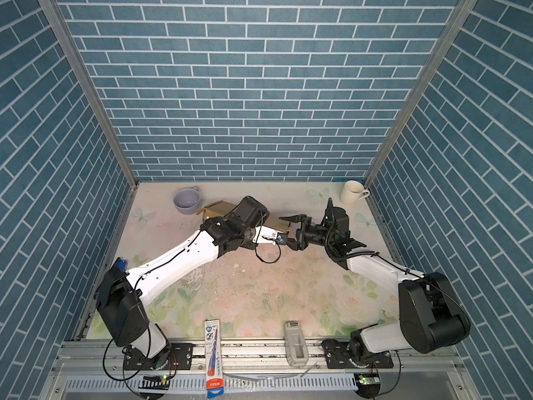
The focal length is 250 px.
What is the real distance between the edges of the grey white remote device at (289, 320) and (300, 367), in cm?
12.9
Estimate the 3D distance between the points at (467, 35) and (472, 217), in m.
0.54
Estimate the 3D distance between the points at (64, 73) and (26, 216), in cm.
48.8
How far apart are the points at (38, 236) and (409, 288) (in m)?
0.91
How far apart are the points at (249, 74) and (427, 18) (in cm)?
57.3
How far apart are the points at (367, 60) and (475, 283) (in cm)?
77.1
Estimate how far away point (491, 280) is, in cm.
65.6
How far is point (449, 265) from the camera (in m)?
0.78
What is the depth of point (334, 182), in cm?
127.6
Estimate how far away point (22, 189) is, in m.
0.63
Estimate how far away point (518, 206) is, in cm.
58.8
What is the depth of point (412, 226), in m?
0.96
